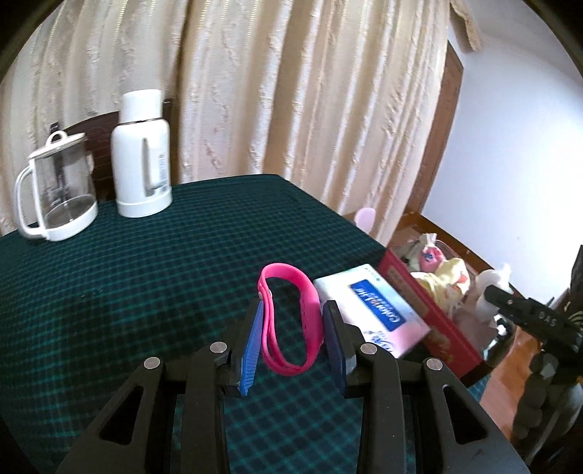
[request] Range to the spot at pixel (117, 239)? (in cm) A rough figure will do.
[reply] 30 centimeters
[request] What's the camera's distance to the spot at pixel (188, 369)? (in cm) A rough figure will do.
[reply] 6 centimeters
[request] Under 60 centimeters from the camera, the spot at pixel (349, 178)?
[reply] nope
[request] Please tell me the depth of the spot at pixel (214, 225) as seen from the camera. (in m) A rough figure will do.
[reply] 0.39 meters
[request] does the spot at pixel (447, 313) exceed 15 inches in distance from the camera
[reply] nope
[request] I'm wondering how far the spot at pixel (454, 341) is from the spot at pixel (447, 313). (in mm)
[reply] 38 millimeters
